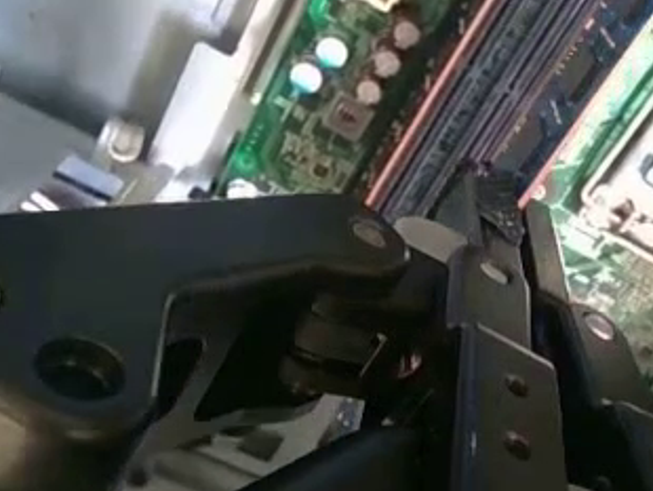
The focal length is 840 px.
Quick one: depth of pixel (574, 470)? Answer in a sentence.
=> Pixel (574, 470) has a depth from the camera of 9.8 centimetres.
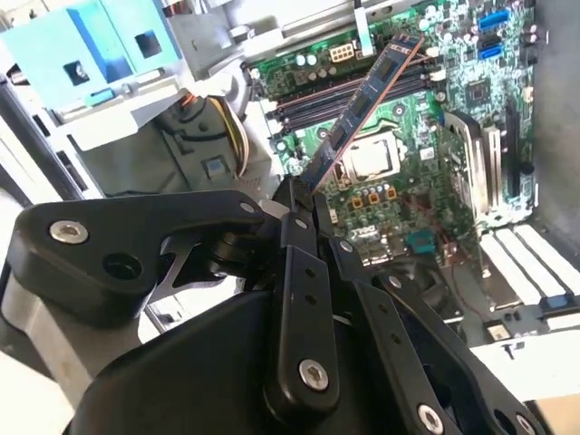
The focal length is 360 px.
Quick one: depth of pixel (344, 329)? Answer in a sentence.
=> Pixel (344, 329) has a depth from the camera of 8.7 centimetres.
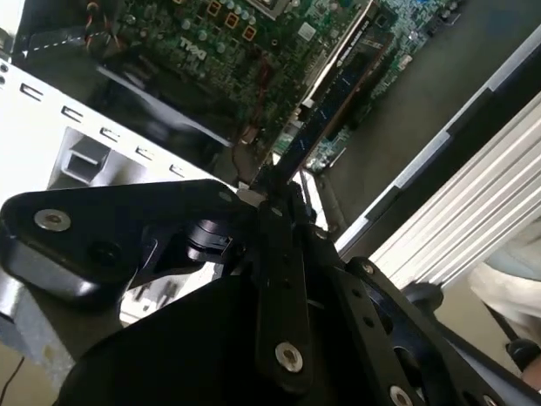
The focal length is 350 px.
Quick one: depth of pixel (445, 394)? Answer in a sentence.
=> Pixel (445, 394) has a depth from the camera of 7.8 centimetres.
